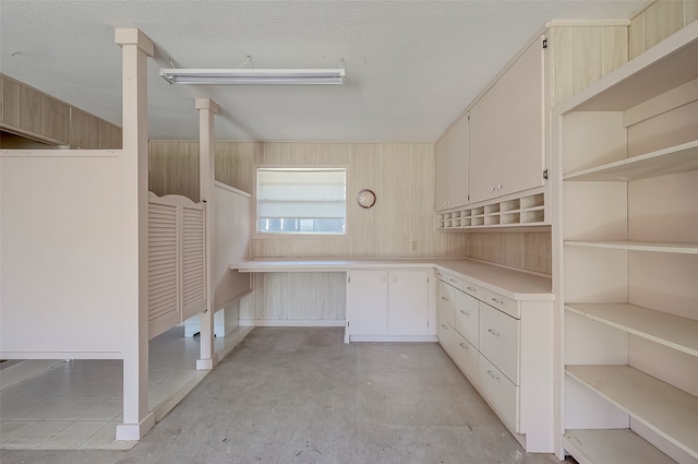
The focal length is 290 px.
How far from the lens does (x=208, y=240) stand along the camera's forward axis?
2678 mm

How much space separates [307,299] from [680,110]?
3.64m

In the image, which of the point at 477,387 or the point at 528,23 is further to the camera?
the point at 477,387

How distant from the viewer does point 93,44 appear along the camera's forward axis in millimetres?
1845

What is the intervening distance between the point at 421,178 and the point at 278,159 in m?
1.96

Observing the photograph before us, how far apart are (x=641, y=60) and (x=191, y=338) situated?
4301mm

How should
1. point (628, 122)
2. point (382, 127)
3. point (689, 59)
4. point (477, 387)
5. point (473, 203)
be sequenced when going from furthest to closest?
point (382, 127)
point (473, 203)
point (477, 387)
point (628, 122)
point (689, 59)

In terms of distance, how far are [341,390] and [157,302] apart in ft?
4.97

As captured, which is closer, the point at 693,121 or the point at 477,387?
the point at 693,121

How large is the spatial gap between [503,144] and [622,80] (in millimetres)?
853

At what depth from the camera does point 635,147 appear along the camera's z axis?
154 cm

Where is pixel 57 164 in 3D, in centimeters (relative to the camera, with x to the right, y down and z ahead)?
(-176, -41, 174)

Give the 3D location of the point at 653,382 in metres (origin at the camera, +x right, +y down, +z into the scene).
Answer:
(1.52, 0.75, 1.43)

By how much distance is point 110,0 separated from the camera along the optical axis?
4.91 feet

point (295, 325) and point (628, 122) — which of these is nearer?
point (628, 122)

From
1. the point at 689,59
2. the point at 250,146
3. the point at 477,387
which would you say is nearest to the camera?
the point at 689,59

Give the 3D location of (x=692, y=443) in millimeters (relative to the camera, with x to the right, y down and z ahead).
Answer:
(1223, 754, 1026)

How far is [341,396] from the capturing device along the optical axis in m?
2.21

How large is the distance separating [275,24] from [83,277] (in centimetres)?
190

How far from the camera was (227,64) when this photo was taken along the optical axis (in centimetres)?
209

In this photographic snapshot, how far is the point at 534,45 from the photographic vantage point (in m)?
1.73

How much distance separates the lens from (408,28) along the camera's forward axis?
1691 millimetres

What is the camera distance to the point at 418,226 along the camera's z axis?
3.91 m
